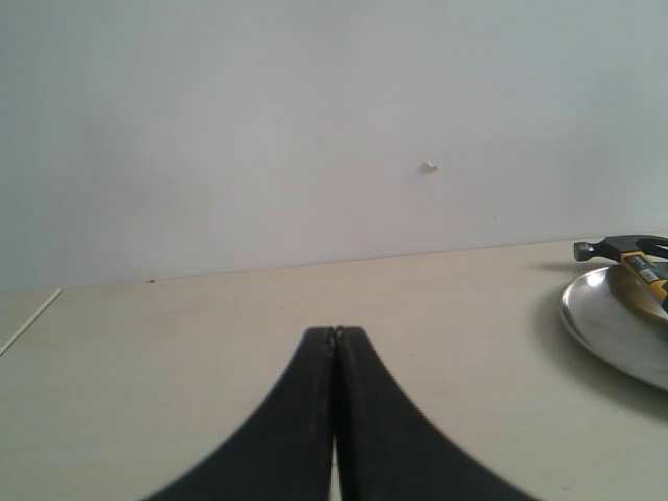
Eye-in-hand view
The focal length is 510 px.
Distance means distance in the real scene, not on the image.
The segment joining point (x=128, y=201) and point (x=125, y=344) has a length of 7 inches.
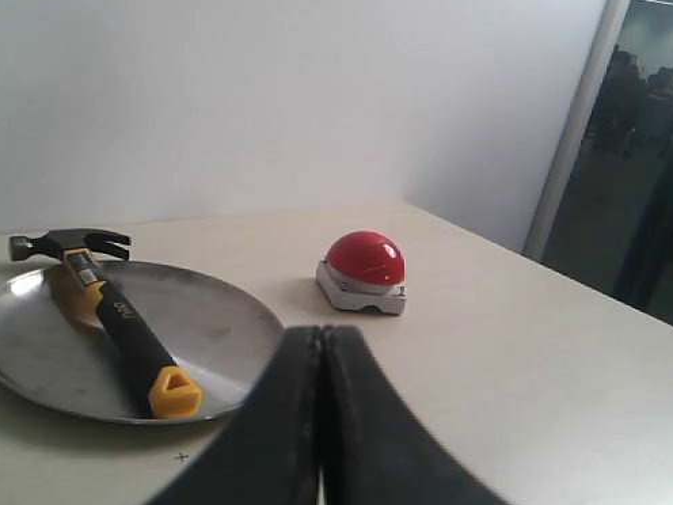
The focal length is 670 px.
The segment joining point (x=34, y=207) and point (x=56, y=314) has a length of 8 inches.
